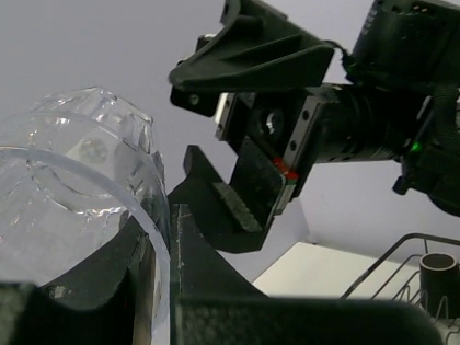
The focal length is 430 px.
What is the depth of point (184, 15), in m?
0.783
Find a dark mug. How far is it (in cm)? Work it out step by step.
Position in the image: (445, 300)
Opposite edges: (456, 260), (456, 318)
Size in pixels = 318 - 260 = 58 px
Physical size ≈ 8.8 cm
Distance from the camera = focal length * physical size / size in pixels = 430 * 8.8 / 58 = 65.2 cm
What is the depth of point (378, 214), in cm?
86.7
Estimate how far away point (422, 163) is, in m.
0.278
